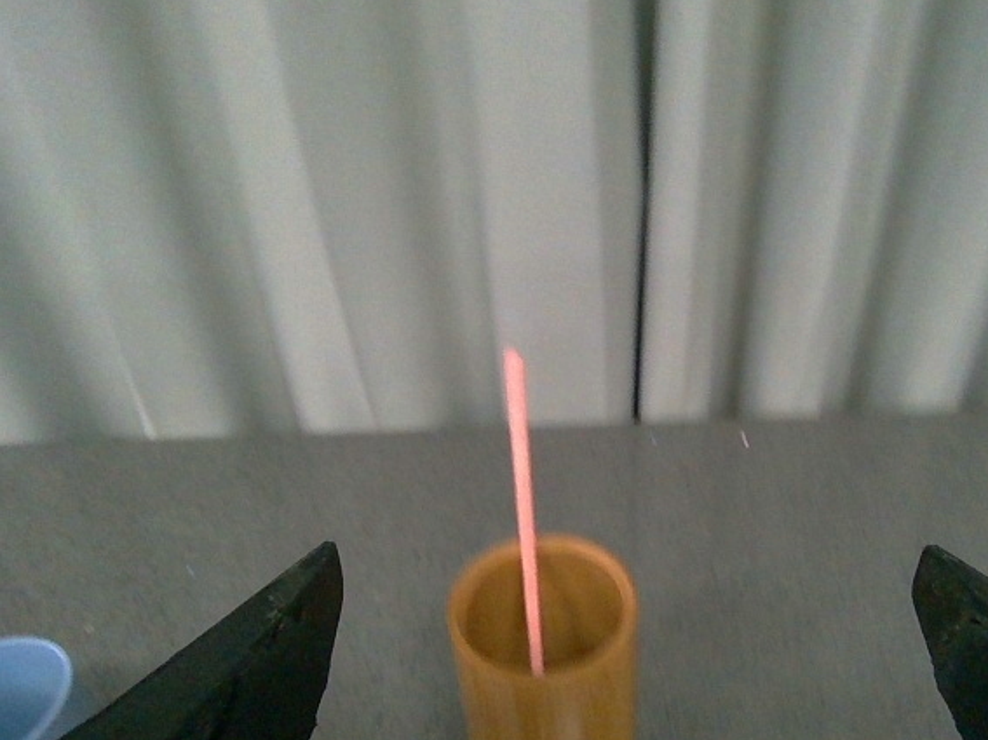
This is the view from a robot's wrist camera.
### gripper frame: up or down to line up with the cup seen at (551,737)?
Shift down.

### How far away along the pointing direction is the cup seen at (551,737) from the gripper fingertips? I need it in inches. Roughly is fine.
Still 4 inches.

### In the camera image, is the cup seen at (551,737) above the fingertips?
No.

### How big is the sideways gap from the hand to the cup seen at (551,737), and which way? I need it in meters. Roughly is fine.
My estimate is 0.01 meters left.

